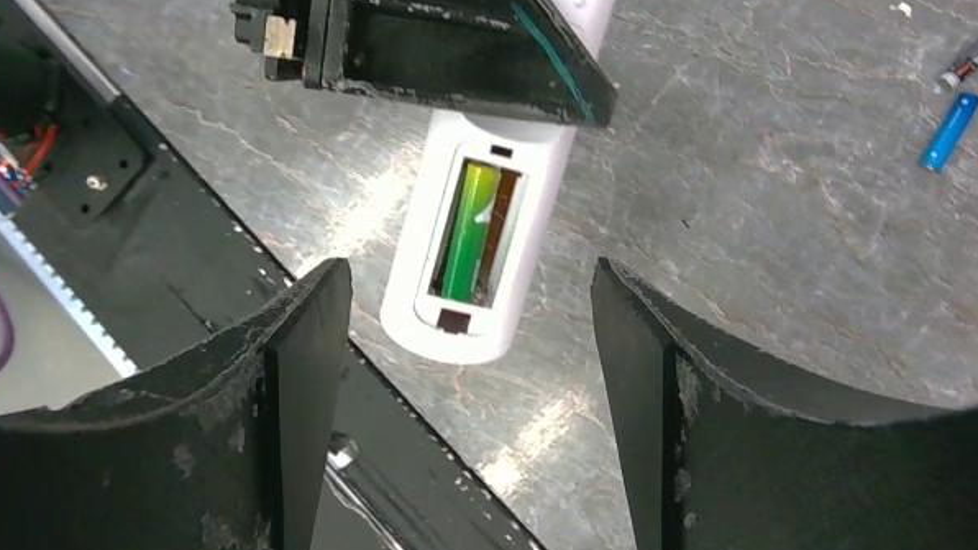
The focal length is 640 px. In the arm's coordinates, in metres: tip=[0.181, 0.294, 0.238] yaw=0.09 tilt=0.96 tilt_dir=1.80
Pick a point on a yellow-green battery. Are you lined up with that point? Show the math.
Yellow-green battery: at (468, 238)
Where the gripper would land if lowered straight down: (501, 262)
Offset right in the picture ≈ -0.009 m
Offset up in the picture ≈ 0.008 m
Picture right, in the arm's axes = (cos(yaw), sin(yaw)) = (cos(0.09), sin(0.09)) = (0.996, 0.090)
Picture up, in the arm's axes = (-sin(yaw), cos(yaw)) = (-0.090, 0.996)
Move = offset right × picture right + offset up × picture up = -0.009 × (0.996, 0.090) + 0.008 × (-0.090, 0.996) = (-0.010, 0.007) m
Goal = tip + move = (0.181, 0.294) + (-0.010, 0.007) = (0.171, 0.301) m
Distance to move = √((-0.010)² + 0.007²) = 0.012 m
Lined up (within 0.02 m)? 0.012 < 0.02, so yes
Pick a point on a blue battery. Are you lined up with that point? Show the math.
Blue battery: at (964, 107)
Where the gripper would land if lowered straight down: (501, 262)
Offset right in the picture ≈ 0.217 m
Offset up in the picture ≈ 0.072 m
Picture right, in the arm's axes = (cos(yaw), sin(yaw)) = (cos(0.09), sin(0.09)) = (0.996, 0.090)
Picture up, in the arm's axes = (-sin(yaw), cos(yaw)) = (-0.090, 0.996)
Move = offset right × picture right + offset up × picture up = 0.217 × (0.996, 0.090) + 0.072 × (-0.090, 0.996) = (0.210, 0.091) m
Goal = tip + move = (0.181, 0.294) + (0.210, 0.091) = (0.391, 0.385) m
Distance to move = √(0.210² + 0.091²) = 0.229 m
Lined up (within 0.02 m)? 0.229 ≥ 0.02, so no
